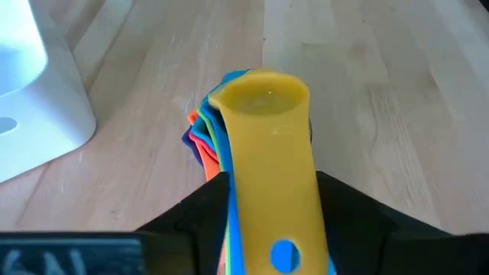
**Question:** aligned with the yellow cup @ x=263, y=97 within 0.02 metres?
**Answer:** no

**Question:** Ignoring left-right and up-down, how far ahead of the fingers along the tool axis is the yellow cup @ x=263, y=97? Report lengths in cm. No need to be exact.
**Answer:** about 2 centimetres

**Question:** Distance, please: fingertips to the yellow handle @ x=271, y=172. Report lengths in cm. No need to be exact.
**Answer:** about 2 centimetres

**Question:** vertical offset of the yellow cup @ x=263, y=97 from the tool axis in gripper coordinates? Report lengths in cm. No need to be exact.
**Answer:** 3 centimetres up

